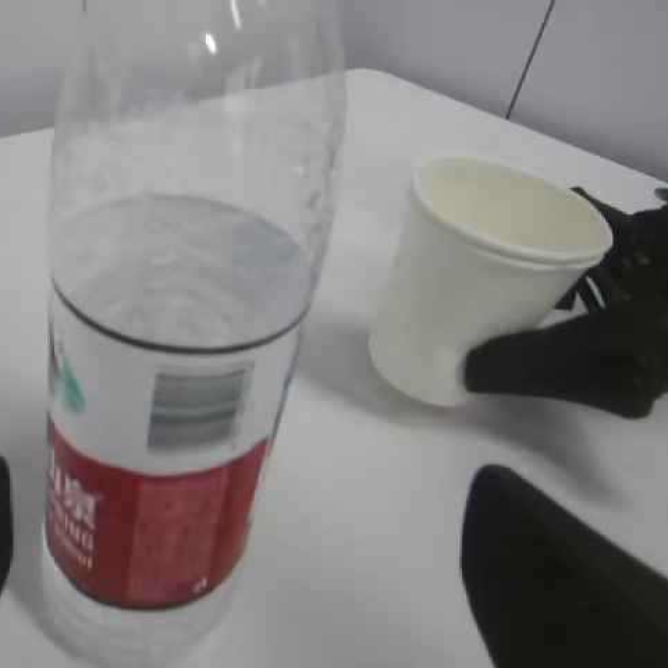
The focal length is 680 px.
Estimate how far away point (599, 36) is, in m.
0.815
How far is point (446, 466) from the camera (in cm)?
32.8
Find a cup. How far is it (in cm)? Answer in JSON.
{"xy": [497, 242], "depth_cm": 27.0}
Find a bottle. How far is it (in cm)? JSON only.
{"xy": [174, 292], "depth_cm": 14.4}
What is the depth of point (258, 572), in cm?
25.6
